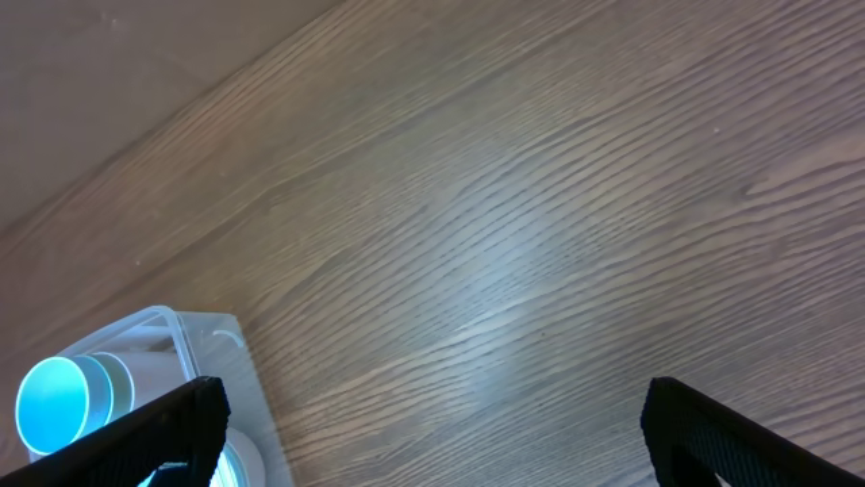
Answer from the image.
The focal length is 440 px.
(1) Along the approach direction, how far is the blue cup at (64,401) past the fingertips?
A: 17.0 inches B: 7.9 inches
Solution: B
(2) Relative to where the hand is now, is the blue cup at (64,401) left or right?
A: left B: right
Solution: A
